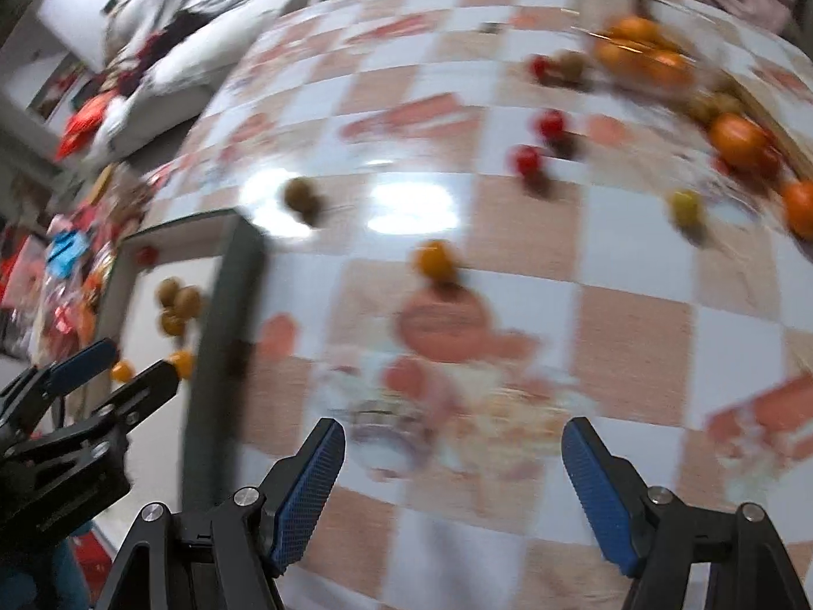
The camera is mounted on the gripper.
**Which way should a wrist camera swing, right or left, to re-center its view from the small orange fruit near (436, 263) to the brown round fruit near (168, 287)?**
Left

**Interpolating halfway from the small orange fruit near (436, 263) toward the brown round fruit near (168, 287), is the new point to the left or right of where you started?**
Left

